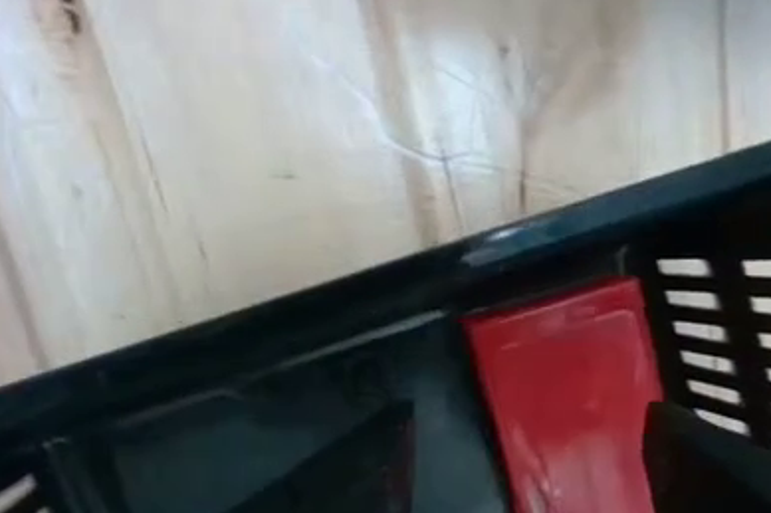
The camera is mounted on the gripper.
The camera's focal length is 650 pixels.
Before approaching the red block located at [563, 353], how far must I move horizontally and vertically to be lined up, in inches?

right: 0.3 inches; up: 0.3 inches

how far ahead along the gripper direction is the red block
[inches]

0.7 inches

